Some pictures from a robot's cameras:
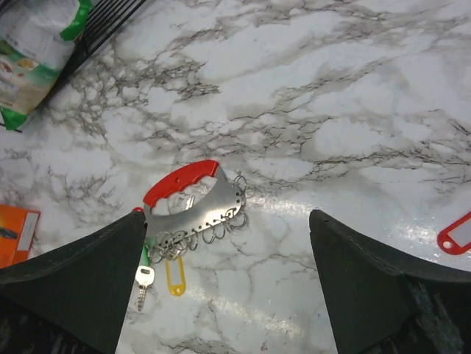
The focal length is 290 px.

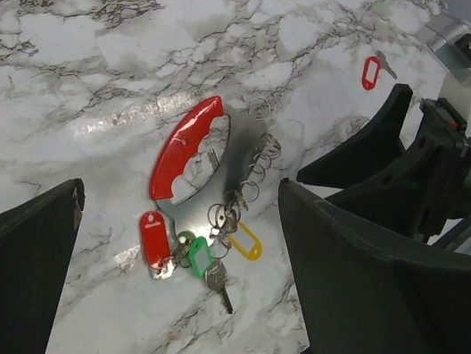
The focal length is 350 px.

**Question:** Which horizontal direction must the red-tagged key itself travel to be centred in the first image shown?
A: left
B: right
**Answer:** A

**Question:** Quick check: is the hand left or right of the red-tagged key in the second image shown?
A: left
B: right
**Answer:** B

